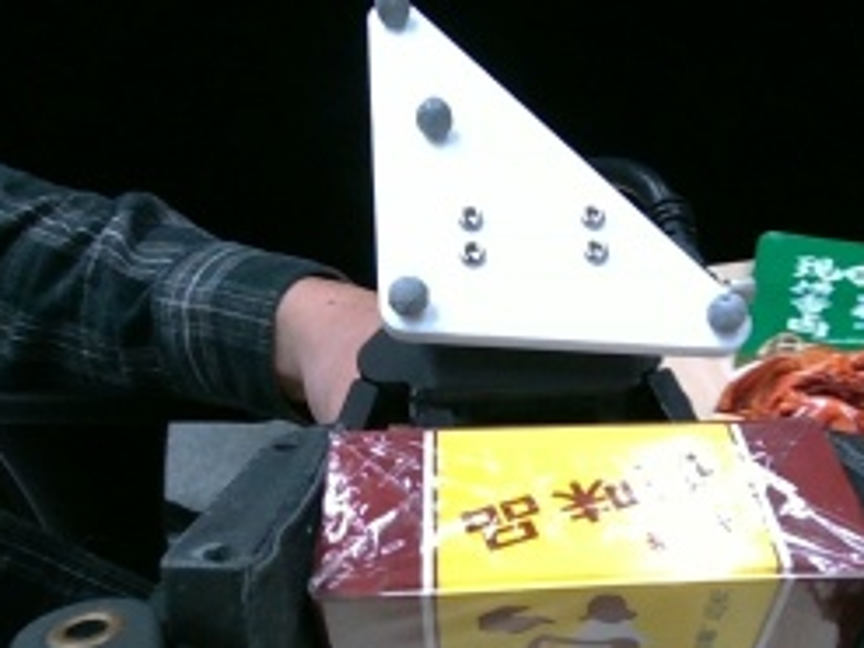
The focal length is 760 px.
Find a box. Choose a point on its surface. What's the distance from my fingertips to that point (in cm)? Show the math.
Where the fingertips would meet: pixel (563, 464), depth ~ 11.2 cm
Box: pixel (599, 586), depth ~ 7.7 cm
Forward = object depth - fingertip depth = 7.7 - 11.2 = -3.5 cm
Right of the fingertips ~ 0.1 cm
Down from the fingertips ~ 1.0 cm
Distance = sqrt(forward**2 + right**2 + down**2) = sqrt((-3.5)**2 + 0.1**2 + 1.0**2) = 3.6 cm
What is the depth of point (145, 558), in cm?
49.6
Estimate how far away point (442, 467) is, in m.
0.087
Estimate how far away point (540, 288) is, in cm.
14.2
